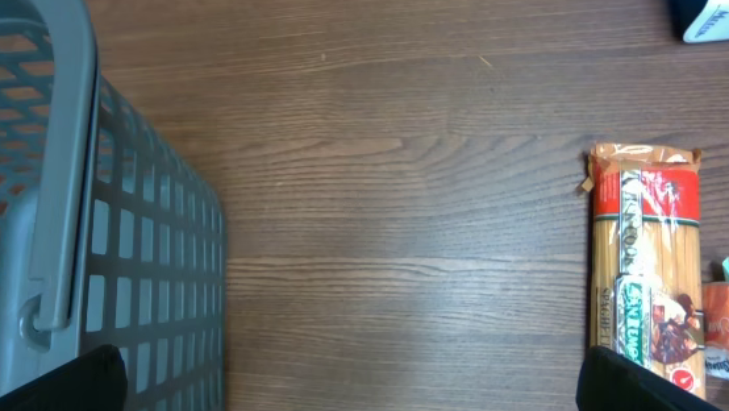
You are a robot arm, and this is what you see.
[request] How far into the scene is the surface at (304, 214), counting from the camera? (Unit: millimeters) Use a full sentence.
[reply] From the lens, the surface at (304, 214) is about 440 mm away.
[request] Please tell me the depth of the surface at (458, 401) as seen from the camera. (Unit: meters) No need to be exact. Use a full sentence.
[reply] The range from the camera to the surface at (458, 401) is 0.39 m.
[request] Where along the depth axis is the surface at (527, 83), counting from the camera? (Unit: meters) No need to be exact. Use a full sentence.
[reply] The camera sees the surface at (527, 83) at a depth of 0.45 m.
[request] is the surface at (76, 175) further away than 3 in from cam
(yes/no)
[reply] Yes
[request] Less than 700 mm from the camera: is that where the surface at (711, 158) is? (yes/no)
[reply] Yes
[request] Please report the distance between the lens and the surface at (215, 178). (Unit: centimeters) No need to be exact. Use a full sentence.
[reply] The surface at (215, 178) appears at a camera distance of 46 cm.
